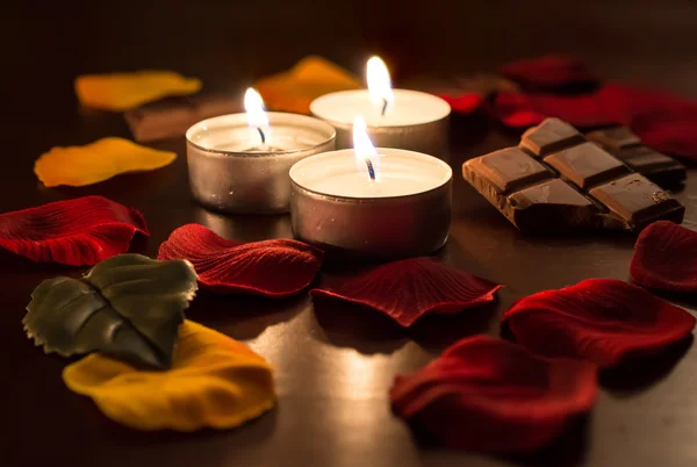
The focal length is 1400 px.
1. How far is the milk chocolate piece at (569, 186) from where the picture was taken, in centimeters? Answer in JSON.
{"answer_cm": 36.7}
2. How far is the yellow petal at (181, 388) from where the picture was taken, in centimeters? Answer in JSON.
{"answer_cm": 28.0}
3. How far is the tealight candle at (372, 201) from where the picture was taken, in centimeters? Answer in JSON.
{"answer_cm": 32.9}
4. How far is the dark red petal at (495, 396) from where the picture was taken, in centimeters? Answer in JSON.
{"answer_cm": 27.8}
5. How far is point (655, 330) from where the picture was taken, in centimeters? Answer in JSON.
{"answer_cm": 30.5}
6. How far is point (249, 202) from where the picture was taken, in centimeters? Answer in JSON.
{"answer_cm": 37.2}
